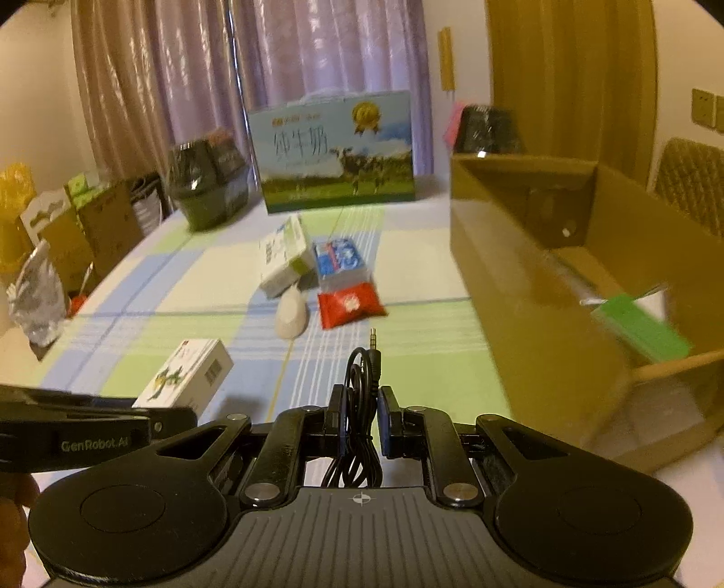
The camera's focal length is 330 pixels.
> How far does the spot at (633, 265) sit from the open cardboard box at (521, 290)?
24.2 centimeters
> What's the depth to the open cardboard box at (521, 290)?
19.3 centimeters
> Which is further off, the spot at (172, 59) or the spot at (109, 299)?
the spot at (172, 59)
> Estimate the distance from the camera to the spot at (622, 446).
11.8 centimeters
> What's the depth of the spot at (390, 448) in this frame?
9.3 centimeters
